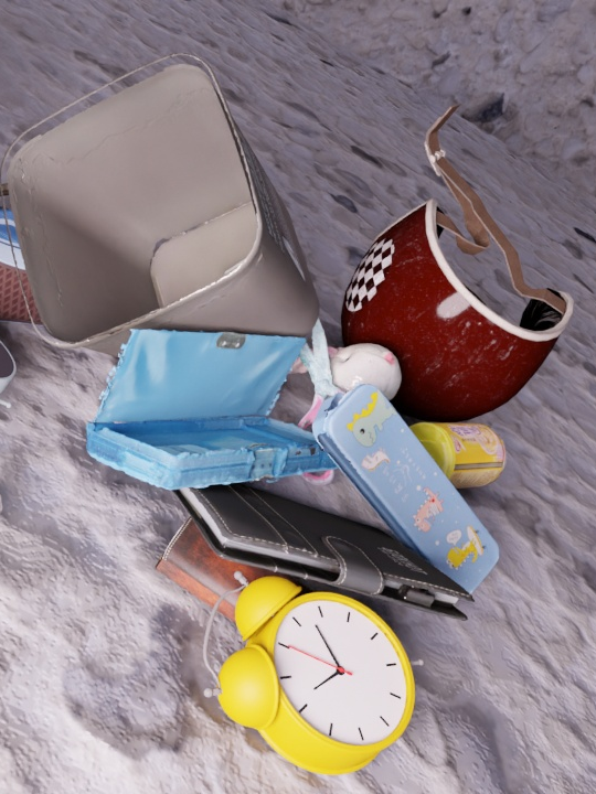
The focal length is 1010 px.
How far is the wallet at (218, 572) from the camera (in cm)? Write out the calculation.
Edges: (187, 519), (273, 575)
Real size ~ 7.5 cm
Apparent size = sqrt((273 - 187)**2 + (575 - 519)**2) = 103 px
Distance = focal length * real size / apparent size = 1010 * 7.5 / 103 = 73.5 cm
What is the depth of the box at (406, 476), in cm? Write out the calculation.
Edges: (333, 398), (480, 583)
Real size ~ 20.0 cm
Apparent size = sqrt((480 - 333)**2 + (583 - 398)**2) = 236 px
Distance = focal length * real size / apparent size = 1010 * 20.0 / 236 = 85.6 cm
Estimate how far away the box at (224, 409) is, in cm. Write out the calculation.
Edges: (88, 453), (328, 454)
Real size ~ 18.9 cm
Apparent size = sqrt((328 - 88)**2 + (454 - 453)**2) = 240 px
Distance = focal length * real size / apparent size = 1010 * 18.9 / 240 = 79.5 cm
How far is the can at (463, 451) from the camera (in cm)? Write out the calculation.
Edges: (419, 441), (502, 441)
Real size ~ 8.3 cm
Apparent size = 502 - 419 = 83 px
Distance = focal length * real size / apparent size = 1010 * 8.3 / 83 = 101.0 cm
